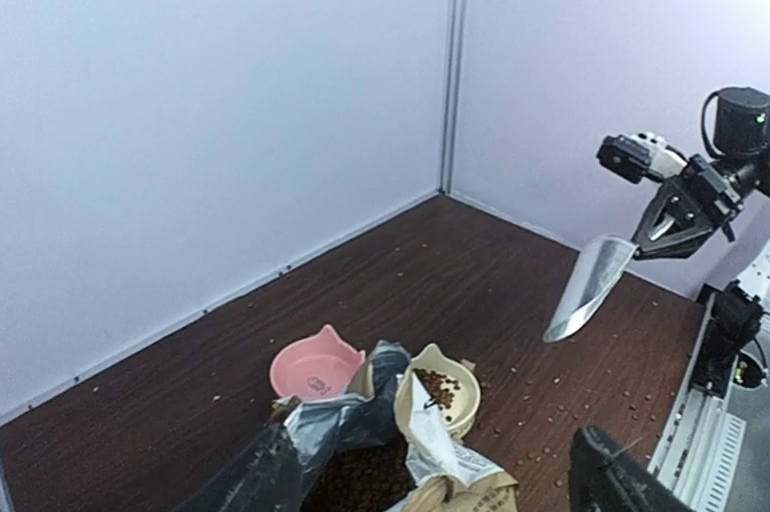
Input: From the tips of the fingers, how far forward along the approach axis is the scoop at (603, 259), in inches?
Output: approximately 9.0 in
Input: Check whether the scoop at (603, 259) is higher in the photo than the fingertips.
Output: yes
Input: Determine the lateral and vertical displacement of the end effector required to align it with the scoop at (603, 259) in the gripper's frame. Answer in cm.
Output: right by 13.2 cm; down by 8.0 cm
